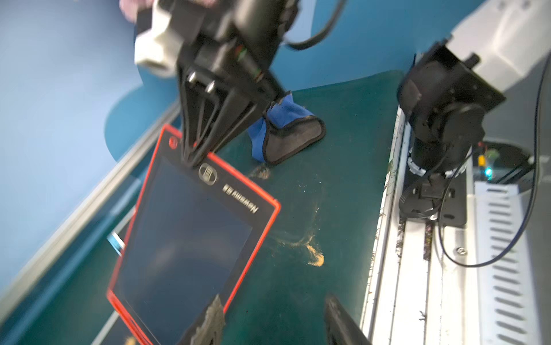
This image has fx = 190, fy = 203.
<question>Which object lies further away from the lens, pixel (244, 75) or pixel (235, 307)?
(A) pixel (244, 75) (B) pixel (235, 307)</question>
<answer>(B) pixel (235, 307)</answer>
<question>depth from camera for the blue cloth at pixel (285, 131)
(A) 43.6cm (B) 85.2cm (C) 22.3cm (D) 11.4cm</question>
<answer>(A) 43.6cm</answer>
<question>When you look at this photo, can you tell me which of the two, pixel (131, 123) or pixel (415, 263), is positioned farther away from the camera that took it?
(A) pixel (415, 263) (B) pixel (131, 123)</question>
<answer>(B) pixel (131, 123)</answer>
